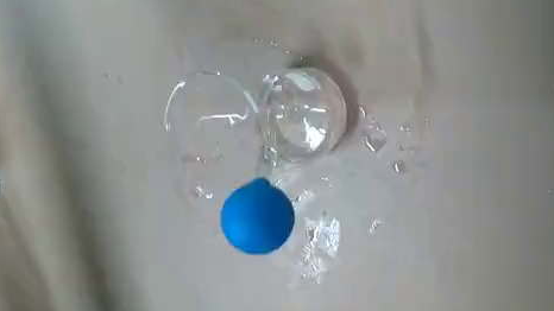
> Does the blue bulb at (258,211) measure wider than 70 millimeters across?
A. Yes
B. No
B
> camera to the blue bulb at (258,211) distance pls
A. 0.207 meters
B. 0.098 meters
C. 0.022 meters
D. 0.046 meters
A
